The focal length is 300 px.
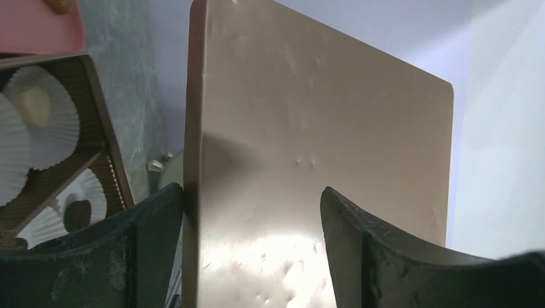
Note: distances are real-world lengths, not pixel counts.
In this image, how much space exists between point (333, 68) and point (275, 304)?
0.467 feet

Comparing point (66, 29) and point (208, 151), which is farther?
point (66, 29)

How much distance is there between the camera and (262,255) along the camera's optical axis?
156 mm

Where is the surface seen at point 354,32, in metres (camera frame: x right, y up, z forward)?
(0.216, 0.322, 0.792)

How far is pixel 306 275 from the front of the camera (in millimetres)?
174

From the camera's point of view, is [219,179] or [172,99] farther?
[172,99]

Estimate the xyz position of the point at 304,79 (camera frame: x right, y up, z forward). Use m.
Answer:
(0.018, 0.043, 0.174)

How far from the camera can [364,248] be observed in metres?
0.085

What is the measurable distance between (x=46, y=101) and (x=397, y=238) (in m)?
0.310

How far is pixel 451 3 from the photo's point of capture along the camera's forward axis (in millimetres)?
799

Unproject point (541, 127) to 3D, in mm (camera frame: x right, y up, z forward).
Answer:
(824, 81, 926)

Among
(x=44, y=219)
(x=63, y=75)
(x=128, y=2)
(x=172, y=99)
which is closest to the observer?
(x=44, y=219)

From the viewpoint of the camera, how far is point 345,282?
10.5 centimetres

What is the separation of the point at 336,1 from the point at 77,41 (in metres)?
0.637

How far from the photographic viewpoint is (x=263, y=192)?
15.7 cm

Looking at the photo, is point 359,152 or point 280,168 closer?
point 280,168

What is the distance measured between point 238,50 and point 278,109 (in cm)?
3.7

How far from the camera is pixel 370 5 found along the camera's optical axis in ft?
2.557

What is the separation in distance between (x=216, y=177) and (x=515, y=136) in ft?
3.631

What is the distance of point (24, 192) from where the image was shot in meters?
0.222

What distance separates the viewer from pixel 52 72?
0.273m

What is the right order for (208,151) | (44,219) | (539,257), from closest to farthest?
1. (539,257)
2. (208,151)
3. (44,219)
